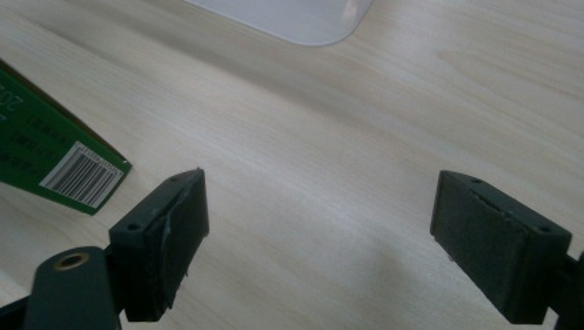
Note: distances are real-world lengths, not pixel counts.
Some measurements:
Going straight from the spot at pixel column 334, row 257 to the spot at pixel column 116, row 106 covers 132 mm.
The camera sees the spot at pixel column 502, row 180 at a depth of 141 mm.
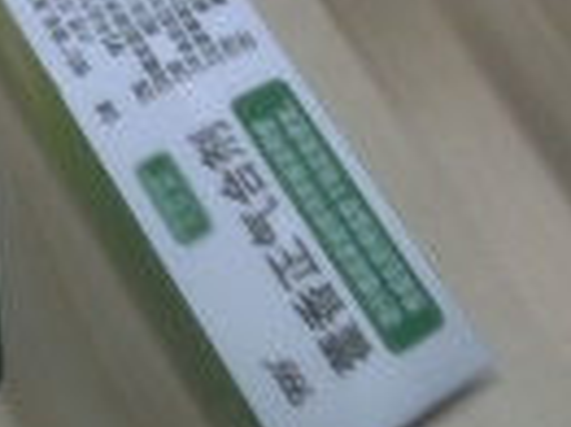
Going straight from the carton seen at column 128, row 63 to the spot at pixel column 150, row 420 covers 101 mm.
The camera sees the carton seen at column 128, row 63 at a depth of 113 mm.
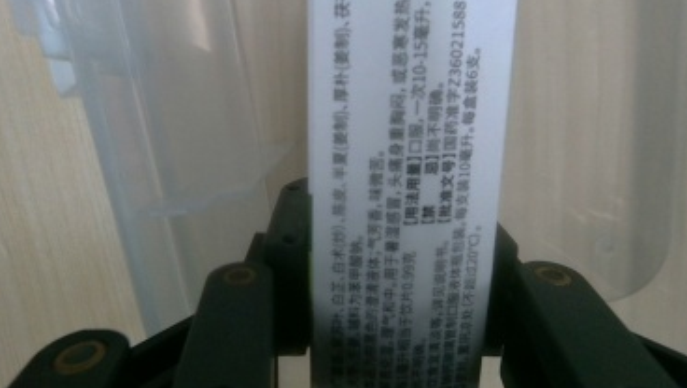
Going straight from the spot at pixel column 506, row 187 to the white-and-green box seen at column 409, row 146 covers 134 mm.
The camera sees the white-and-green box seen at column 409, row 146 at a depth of 62 mm.
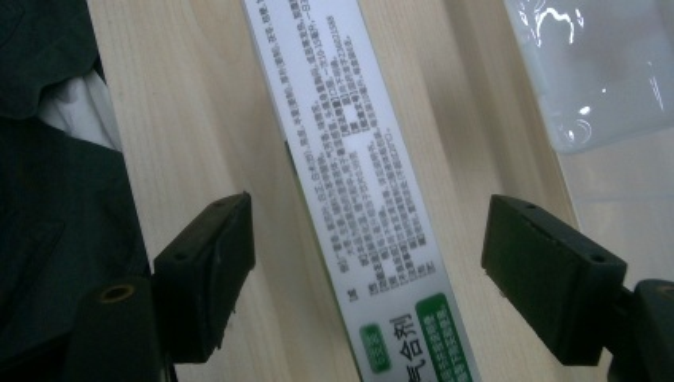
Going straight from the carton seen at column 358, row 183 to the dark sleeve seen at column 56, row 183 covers 243 mm.
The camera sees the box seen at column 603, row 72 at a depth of 115 mm.
